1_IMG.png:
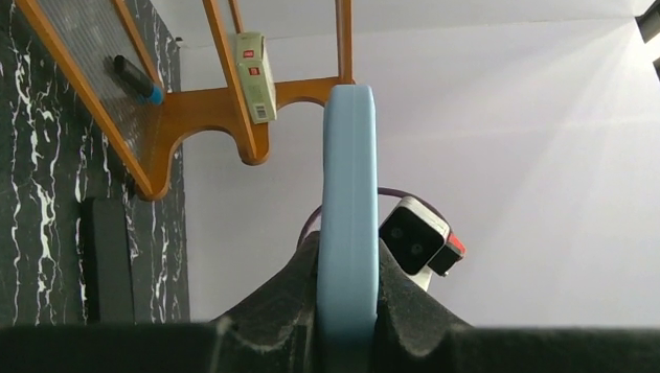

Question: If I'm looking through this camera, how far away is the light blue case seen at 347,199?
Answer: 4.1 in

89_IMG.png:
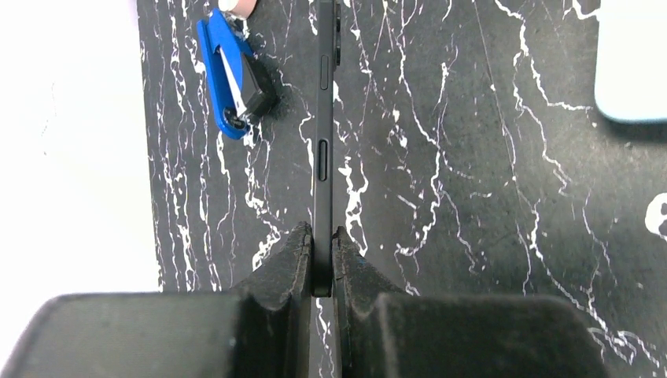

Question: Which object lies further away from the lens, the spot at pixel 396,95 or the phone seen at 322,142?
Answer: the spot at pixel 396,95

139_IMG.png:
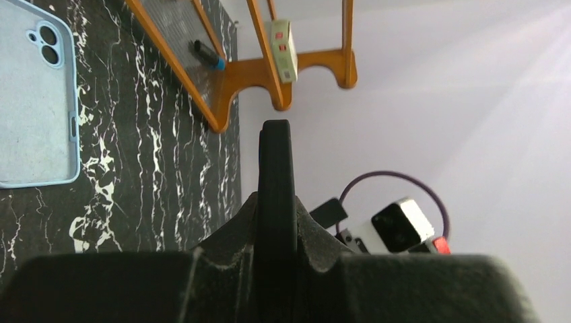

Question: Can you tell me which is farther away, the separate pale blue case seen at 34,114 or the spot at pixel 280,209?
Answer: the separate pale blue case seen at 34,114

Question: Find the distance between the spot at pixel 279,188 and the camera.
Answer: 3.9 in

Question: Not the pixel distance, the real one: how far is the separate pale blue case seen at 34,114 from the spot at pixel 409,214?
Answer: 13.2 in

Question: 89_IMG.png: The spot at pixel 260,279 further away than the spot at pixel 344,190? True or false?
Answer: false

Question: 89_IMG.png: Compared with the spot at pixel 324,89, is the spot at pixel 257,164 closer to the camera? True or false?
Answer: false

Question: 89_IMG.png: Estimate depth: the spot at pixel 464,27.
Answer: 8.9 in

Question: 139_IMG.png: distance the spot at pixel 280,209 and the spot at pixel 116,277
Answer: 2.5 in

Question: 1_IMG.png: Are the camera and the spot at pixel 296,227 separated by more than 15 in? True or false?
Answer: true

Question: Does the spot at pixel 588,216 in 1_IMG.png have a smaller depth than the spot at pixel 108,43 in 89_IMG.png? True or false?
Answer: false

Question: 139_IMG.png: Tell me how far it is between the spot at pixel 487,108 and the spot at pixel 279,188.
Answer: 33.9 in

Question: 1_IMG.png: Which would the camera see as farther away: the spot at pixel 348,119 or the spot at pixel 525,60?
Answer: the spot at pixel 525,60

